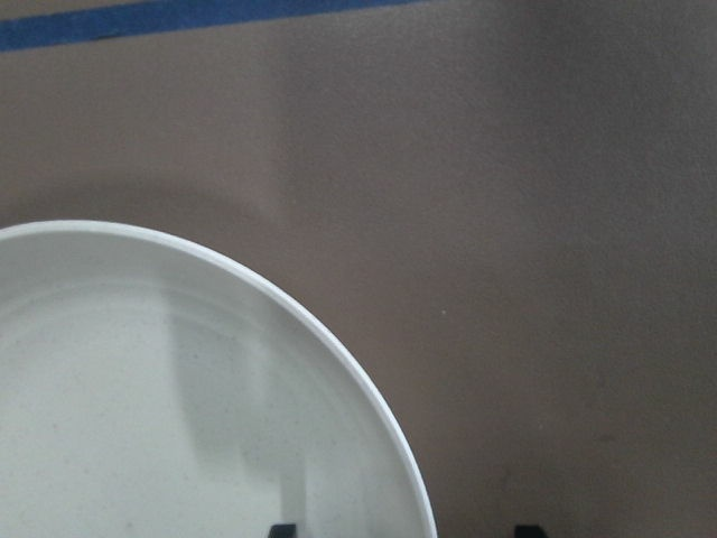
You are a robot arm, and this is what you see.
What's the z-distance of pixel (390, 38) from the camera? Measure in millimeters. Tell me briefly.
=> Its depth is about 155 millimetres.
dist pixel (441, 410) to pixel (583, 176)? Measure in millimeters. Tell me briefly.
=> Close to 83 millimetres.
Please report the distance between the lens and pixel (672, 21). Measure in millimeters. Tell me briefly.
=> Approximately 146 millimetres.
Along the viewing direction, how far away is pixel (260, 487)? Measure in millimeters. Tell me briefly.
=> Somewhere near 164 millimetres.
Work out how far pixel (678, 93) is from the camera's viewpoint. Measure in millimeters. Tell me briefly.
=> It's about 147 millimetres away.
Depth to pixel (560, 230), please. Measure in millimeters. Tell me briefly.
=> It's roughly 154 millimetres from the lens.
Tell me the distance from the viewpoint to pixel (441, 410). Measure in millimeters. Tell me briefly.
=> Pixel (441, 410) sits about 163 millimetres away.
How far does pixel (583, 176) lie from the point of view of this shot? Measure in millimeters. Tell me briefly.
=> 152 millimetres from the camera.
